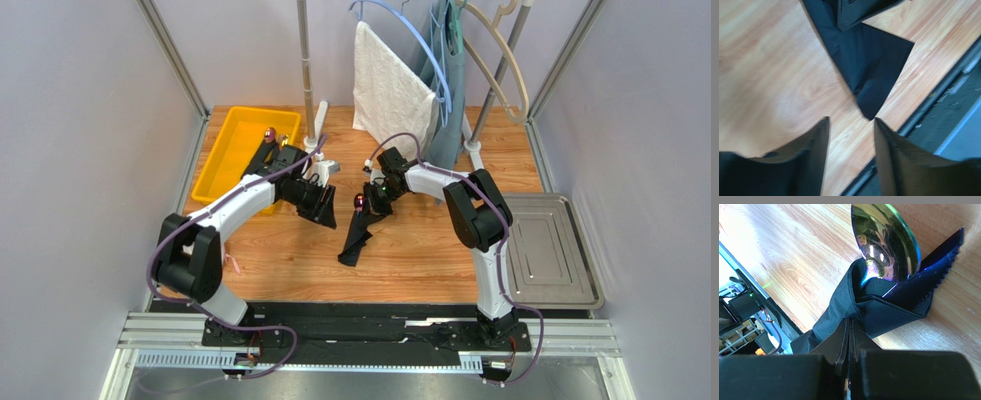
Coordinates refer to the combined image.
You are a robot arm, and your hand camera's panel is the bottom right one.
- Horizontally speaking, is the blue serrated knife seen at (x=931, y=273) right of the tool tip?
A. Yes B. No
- A
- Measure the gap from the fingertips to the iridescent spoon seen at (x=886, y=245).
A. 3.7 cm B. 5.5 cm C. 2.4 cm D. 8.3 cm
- D
